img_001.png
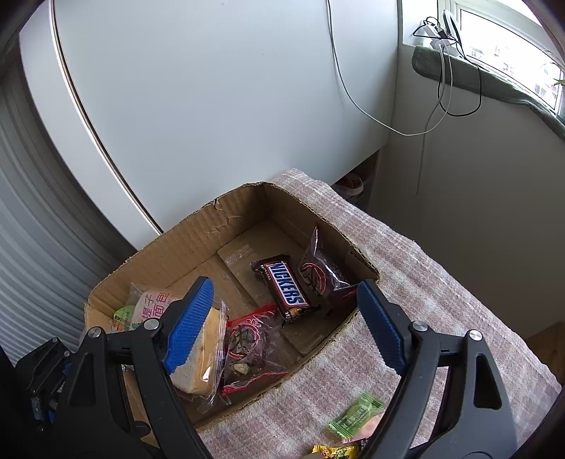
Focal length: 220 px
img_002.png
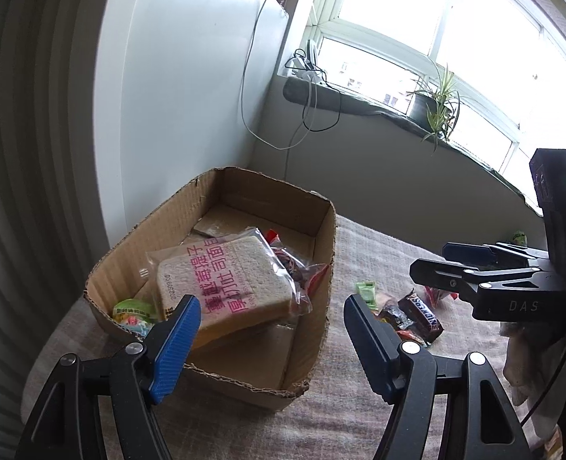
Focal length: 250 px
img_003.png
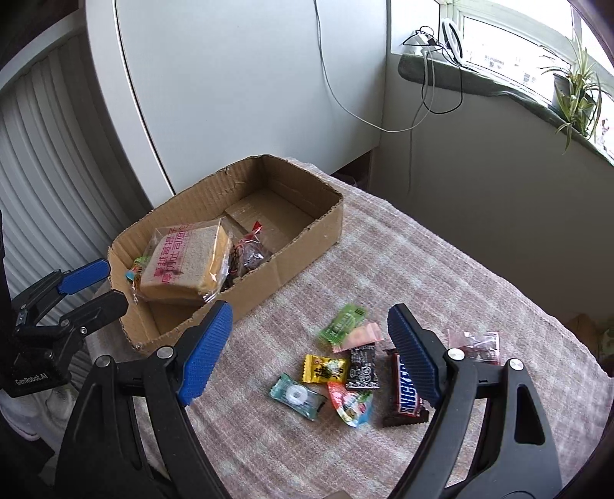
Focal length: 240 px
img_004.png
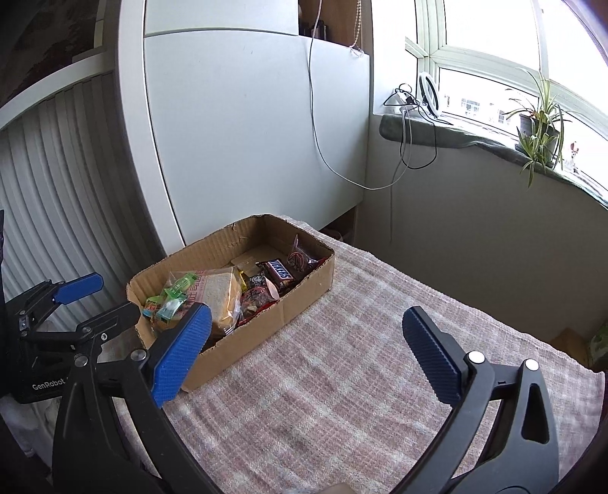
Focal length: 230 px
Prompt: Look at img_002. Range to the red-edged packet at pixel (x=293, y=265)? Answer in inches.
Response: 9.5 inches

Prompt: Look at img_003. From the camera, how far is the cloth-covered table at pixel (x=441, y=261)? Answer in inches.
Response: 10.2 inches

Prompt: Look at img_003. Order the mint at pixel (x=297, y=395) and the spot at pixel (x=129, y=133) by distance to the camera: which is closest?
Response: the mint at pixel (x=297, y=395)

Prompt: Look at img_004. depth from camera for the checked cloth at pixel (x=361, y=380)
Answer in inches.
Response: 8.7 inches

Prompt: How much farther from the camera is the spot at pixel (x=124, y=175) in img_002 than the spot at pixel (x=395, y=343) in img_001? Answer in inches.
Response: 6.0 inches

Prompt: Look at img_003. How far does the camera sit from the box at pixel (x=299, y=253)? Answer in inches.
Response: 9.1 inches

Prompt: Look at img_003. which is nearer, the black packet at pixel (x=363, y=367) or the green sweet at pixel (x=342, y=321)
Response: the black packet

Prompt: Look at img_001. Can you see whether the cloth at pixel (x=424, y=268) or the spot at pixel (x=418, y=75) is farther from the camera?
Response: the spot at pixel (x=418, y=75)

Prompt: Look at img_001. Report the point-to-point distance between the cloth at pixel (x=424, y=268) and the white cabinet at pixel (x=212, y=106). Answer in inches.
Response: 11.9 inches

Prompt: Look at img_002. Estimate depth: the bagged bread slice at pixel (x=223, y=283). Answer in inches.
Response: 7.3 inches

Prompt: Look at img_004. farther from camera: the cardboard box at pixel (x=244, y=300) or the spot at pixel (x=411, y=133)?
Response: the spot at pixel (x=411, y=133)

